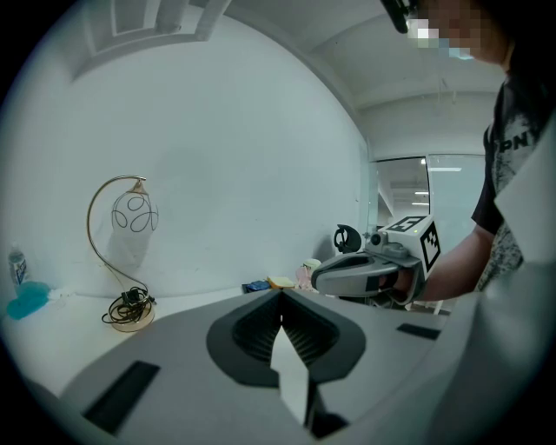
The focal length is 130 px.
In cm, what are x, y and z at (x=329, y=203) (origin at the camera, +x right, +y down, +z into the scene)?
(40.1, -14.6, 98.4)

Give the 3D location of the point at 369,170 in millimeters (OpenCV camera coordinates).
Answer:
(1361, -773, 1654)

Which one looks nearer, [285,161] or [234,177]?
[234,177]

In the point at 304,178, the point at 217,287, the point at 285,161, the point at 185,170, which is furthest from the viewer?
the point at 304,178

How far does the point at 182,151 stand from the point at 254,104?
1.387 ft

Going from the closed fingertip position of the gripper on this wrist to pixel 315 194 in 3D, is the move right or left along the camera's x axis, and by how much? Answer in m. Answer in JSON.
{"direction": "right", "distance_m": 0.245}

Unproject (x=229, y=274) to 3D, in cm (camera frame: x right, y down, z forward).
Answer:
(-21.1, 22.4, 52.5)

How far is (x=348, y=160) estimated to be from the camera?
3.942ft

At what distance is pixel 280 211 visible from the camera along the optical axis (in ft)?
2.210

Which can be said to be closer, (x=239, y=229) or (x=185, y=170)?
(x=185, y=170)

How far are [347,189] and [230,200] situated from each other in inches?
45.31

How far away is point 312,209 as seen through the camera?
845 millimetres

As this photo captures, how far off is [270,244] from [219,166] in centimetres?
42.7

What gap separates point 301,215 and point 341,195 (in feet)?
1.956

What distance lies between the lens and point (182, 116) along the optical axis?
0.342 m

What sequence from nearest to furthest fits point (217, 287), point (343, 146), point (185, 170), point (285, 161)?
point (185, 170) → point (217, 287) → point (285, 161) → point (343, 146)

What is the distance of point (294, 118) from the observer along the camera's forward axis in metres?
0.684

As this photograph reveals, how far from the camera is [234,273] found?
1.765 feet

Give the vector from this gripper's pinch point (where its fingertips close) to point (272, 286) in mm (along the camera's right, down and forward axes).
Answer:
(-35, 224, 424)

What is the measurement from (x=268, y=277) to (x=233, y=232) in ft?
0.885

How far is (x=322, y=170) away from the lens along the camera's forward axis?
89.6 cm

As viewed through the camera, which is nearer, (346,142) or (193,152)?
(193,152)

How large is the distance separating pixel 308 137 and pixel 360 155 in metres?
1.140

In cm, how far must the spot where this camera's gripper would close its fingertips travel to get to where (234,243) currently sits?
46.8

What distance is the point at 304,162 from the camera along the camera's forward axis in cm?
76.6

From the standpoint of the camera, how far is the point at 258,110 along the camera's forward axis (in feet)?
1.751

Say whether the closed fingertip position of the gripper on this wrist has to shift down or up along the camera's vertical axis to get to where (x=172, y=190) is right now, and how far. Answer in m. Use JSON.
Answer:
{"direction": "up", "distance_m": 0.162}
